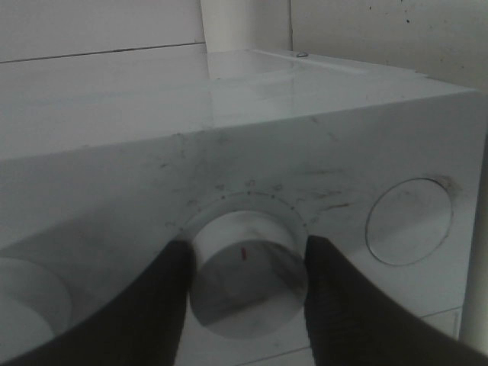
<question>For a two-finger grasp, how wide is the round button, in inches? Answer in JSON.</question>
<answer>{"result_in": 1.4}</answer>
<question>From where this photo was taken, how far away is the round button, in inches? Answer in JSON.</question>
<answer>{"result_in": 5.5}</answer>
